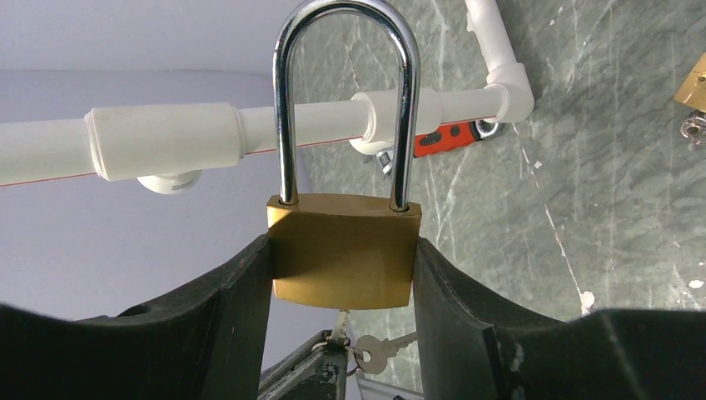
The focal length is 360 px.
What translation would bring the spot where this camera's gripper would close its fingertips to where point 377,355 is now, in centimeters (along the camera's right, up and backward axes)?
(1.5, -6.1, -3.4)

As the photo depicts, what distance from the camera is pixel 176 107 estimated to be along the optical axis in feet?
0.567

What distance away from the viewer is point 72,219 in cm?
60.3

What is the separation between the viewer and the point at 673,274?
25.9 cm

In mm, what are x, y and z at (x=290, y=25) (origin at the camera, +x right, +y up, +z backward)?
(-20, 51, -106)

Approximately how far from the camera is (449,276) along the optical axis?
0.323 ft

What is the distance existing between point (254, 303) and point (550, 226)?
30.8 cm

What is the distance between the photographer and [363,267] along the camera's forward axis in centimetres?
13.9

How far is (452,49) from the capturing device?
15.74 inches

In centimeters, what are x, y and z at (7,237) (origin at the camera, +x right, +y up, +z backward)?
(-55.0, -6.0, -55.9)

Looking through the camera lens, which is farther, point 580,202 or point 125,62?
point 125,62

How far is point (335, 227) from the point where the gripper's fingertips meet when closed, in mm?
20

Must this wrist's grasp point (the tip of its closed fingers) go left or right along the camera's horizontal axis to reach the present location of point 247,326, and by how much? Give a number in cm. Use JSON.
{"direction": "left", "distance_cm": 2.6}

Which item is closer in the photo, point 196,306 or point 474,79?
point 196,306

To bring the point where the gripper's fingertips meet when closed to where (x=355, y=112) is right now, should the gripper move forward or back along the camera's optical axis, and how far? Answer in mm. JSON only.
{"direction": "forward", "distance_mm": 76}

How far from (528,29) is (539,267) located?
22.2cm

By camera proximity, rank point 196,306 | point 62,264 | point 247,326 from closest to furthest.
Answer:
point 196,306 → point 247,326 → point 62,264

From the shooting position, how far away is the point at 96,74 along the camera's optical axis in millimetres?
692

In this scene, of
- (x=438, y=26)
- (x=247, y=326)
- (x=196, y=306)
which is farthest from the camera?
(x=438, y=26)

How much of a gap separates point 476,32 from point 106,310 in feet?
2.206

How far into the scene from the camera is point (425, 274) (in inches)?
4.32

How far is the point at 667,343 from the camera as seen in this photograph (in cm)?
3.1

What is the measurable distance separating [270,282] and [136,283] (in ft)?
2.002

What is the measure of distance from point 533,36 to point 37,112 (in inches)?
31.00

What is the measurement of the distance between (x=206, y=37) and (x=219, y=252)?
1.360 ft

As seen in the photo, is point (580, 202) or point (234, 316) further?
point (580, 202)

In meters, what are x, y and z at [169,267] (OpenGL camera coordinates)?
(-0.342, -0.124, -0.647)
